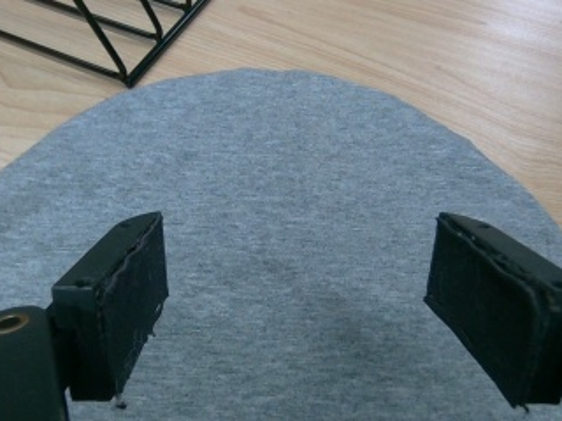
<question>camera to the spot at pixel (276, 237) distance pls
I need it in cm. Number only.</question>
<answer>14.4</answer>
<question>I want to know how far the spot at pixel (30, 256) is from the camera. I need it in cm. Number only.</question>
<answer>12.8</answer>
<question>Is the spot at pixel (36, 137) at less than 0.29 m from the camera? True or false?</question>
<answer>true</answer>
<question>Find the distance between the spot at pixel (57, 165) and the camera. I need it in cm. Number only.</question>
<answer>14.3</answer>
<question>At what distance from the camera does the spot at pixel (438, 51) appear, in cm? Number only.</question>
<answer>22.0</answer>
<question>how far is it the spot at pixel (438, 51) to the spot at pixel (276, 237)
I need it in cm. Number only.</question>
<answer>15.6</answer>
